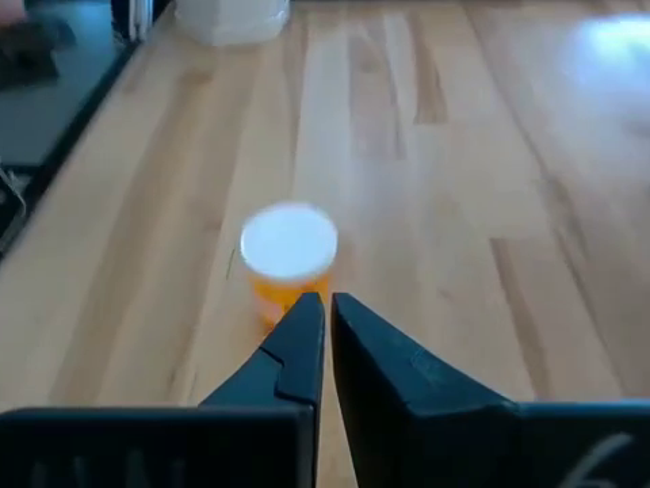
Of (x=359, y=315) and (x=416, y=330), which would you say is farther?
(x=416, y=330)

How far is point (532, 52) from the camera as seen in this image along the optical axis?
477mm

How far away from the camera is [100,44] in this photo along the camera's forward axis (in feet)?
1.629

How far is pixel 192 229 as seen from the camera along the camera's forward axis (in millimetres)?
301

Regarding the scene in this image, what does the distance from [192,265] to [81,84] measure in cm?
28.5

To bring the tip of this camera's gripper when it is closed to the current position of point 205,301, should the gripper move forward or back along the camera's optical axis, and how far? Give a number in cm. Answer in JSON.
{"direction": "forward", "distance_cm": 15.3}

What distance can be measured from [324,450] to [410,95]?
0.325 m

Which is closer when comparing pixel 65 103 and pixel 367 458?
pixel 367 458

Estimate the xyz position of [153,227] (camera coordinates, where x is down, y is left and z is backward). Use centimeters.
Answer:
(-1.2, 12.1, -30.3)

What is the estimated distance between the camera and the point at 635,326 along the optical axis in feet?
0.845

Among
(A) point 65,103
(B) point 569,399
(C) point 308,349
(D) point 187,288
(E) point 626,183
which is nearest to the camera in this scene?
(C) point 308,349

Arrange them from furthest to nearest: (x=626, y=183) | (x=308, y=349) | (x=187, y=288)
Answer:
1. (x=626, y=183)
2. (x=187, y=288)
3. (x=308, y=349)

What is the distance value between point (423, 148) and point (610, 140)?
15.2cm

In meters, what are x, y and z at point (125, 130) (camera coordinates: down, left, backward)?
(-0.100, 0.177, -0.380)

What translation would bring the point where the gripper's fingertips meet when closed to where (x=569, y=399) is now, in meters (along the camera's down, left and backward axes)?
(0.058, -0.119, -0.119)

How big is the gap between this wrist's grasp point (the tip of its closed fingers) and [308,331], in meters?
0.027

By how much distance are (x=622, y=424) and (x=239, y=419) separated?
31mm

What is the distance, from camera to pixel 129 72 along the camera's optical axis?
45.0 cm

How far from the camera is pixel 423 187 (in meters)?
0.333

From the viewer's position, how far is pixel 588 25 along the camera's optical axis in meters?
0.518

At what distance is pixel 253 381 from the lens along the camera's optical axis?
0.064 m

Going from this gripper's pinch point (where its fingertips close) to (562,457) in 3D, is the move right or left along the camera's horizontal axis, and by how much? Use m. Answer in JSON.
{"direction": "right", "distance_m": 0.017}

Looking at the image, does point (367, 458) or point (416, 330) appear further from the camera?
point (416, 330)

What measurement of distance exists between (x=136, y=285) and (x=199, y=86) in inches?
9.56

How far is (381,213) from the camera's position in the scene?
314 millimetres

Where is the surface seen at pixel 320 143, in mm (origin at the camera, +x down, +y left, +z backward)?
(-84, 5, -369)

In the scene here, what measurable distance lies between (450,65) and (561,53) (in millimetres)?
120
